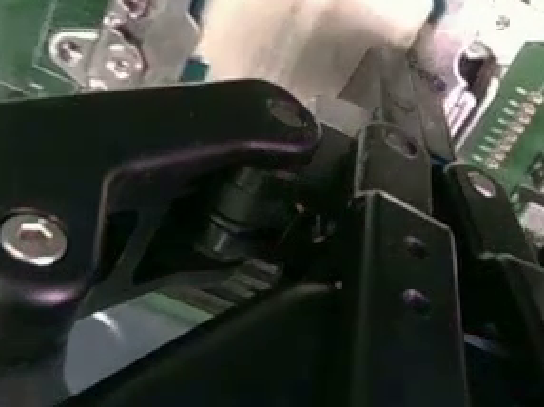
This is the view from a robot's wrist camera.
From the camera's point of view, is pixel (409, 352) more than 100 mm away? True or false?
false
Looking at this photo, what's the depth of the cpu near (295, 14)?
I'd say 157 mm.
Pixel (411, 387) from the cpu near (295, 14), distance?
I get 102 mm.
i need the depth for pixel (194, 59)
167 mm, roughly.
